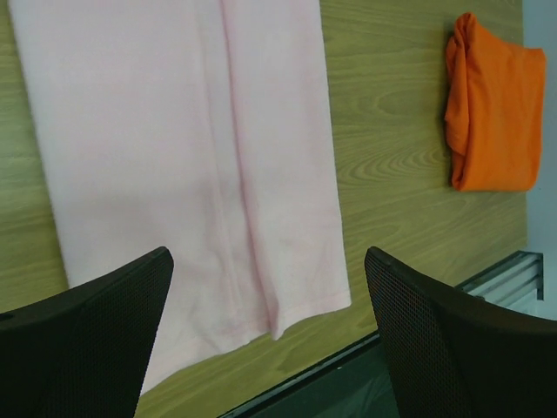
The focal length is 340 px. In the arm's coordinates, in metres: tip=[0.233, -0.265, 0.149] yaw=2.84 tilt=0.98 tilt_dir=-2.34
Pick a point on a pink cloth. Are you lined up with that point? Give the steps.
Pink cloth: pixel (180, 111)
Where the gripper would land if it went straight down: (175, 231)
Gap right in the image ≈ 0.005 m
Gap up in the image ≈ 0.092 m
Image right, in the arm's axes = (cos(yaw), sin(yaw)) = (cos(2.84), sin(2.84)) = (-0.955, 0.297)
Image up, in the arm's axes = (-sin(yaw), cos(yaw)) = (-0.297, -0.955)
Move = gap right * image right + gap up * image up = 0.005 * (-0.955, 0.297) + 0.092 * (-0.297, -0.955) = (-0.032, -0.086) m
Goal = tip + move = (0.233, -0.265) + (-0.032, -0.086) = (0.201, -0.351) m
Distance to move = sqrt((-0.032)^2 + (-0.086)^2) = 0.092 m
Lined up (within 0.02 m)? 0.092 >= 0.02, so no
